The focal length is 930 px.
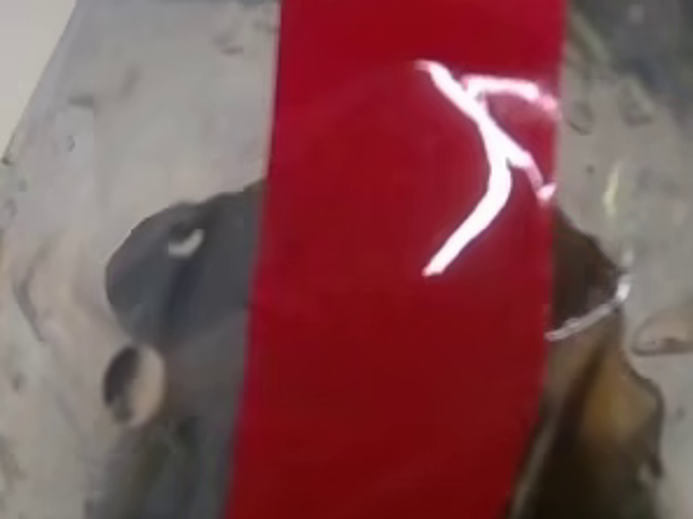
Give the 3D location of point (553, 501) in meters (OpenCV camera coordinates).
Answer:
(0.020, 0.024, 0.092)

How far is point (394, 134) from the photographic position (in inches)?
3.99

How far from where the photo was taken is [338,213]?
10.0 cm

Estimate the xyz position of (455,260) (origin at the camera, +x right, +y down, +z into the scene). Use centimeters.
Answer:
(1.1, 0.0, 9.5)

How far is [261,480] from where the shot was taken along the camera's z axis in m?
0.09

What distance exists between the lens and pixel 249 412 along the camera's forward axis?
0.303ft

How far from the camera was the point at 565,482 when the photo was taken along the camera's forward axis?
0.301ft

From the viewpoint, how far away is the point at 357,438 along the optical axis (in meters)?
0.09

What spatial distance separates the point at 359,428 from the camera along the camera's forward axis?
9.1 centimetres

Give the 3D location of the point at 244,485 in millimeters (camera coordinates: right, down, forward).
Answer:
(-10, 23, 91)

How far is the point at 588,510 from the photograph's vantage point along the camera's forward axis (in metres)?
0.10

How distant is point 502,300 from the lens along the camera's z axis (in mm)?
94
